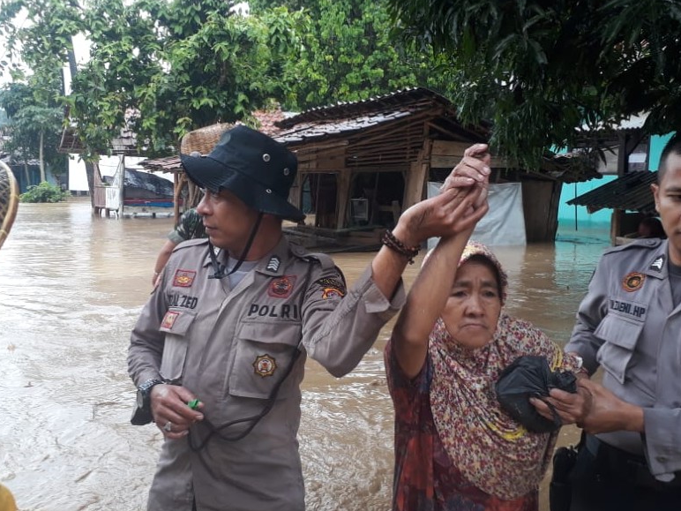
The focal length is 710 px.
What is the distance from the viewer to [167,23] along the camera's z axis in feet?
46.9

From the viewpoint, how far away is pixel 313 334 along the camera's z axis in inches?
80.5

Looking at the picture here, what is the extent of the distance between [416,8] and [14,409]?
12.6ft

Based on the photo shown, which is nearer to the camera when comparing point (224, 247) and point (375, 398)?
point (224, 247)

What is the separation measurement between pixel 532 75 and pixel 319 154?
9535mm

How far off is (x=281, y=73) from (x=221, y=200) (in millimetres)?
12813

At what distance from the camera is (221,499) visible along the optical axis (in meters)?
2.35

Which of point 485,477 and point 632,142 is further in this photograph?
point 632,142

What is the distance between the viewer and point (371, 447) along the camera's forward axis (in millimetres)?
4386

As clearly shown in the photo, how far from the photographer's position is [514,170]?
16.7m

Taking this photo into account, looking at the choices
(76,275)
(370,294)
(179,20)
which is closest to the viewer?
(370,294)

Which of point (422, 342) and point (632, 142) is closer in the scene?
point (422, 342)

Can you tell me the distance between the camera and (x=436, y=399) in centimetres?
228

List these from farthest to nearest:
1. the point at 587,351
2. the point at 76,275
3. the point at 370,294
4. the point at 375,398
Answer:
the point at 76,275, the point at 375,398, the point at 587,351, the point at 370,294

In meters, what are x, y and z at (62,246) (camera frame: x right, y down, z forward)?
(-6.06, -0.19, 15.48)

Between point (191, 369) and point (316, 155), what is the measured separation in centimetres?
1137

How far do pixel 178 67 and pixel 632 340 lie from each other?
40.4ft

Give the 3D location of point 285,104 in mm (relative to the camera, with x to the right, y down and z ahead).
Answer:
(-1311, -3571, 17105)

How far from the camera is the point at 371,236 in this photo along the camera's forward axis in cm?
1560

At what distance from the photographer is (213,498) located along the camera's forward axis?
7.70 ft

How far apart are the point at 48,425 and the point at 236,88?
1010 centimetres

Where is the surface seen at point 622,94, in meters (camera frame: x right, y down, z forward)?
(1.81, -1.03, 4.68)

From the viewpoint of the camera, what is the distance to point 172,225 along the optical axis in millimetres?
21383
